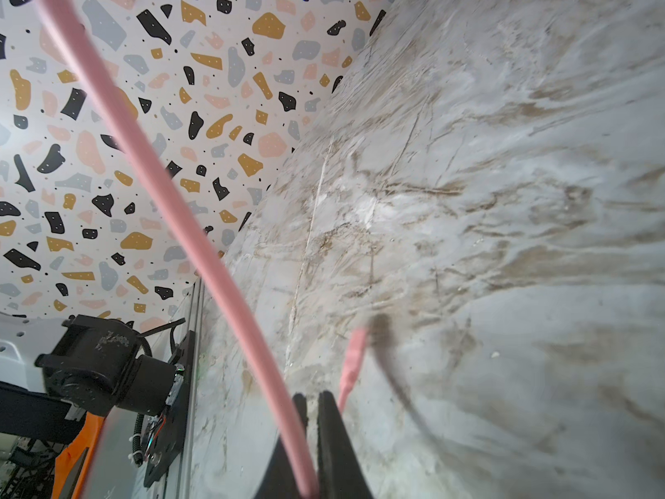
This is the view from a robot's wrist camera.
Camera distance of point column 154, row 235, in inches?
Point column 154, row 235 is at a depth of 23.3 inches.
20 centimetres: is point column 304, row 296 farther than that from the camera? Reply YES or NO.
YES
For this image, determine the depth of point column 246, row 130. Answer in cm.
The range from the camera to point column 246, row 130 is 58.9 centimetres.
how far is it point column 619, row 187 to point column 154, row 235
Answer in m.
The straight-line distance between point column 619, row 187 and point column 154, row 235 is 0.695 metres.
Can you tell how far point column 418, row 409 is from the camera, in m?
Point column 418, row 409 is at a depth of 0.143 metres.
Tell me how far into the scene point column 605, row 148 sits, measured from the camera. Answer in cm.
From the lens, point column 605, row 148 is about 14.1 centimetres away.
